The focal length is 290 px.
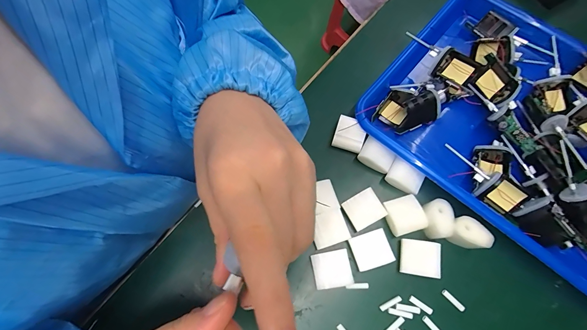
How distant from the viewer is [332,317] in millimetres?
284

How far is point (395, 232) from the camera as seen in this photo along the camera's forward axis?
0.298 metres

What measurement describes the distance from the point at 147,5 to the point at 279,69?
90mm

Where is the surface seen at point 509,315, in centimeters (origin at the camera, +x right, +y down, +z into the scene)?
(20.7, 14.4, 28.2)

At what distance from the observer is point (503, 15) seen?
36.8 centimetres

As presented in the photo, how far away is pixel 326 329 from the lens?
280 mm

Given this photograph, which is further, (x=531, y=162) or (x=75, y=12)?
(x=531, y=162)

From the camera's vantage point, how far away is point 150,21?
18.4cm

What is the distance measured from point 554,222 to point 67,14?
397 millimetres

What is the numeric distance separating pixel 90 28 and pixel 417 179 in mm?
291

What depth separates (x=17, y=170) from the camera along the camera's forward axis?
5.00 inches

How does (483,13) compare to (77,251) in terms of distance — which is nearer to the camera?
(77,251)

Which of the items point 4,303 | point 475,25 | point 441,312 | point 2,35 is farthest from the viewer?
point 475,25

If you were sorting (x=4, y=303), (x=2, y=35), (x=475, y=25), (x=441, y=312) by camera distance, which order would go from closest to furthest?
(x=2, y=35)
(x=4, y=303)
(x=441, y=312)
(x=475, y=25)

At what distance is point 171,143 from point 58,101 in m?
0.071

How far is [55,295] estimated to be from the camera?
0.192 metres

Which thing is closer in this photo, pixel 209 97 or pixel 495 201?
pixel 209 97

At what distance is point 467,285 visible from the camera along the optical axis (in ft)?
0.941

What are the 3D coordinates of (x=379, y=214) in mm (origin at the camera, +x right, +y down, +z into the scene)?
(87, 50, 299)

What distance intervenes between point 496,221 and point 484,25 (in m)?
0.248

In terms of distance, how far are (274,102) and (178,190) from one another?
4.40 inches

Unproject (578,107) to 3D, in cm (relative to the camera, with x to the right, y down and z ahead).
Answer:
(30.8, -6.2, 31.8)

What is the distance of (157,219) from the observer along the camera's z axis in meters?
0.248
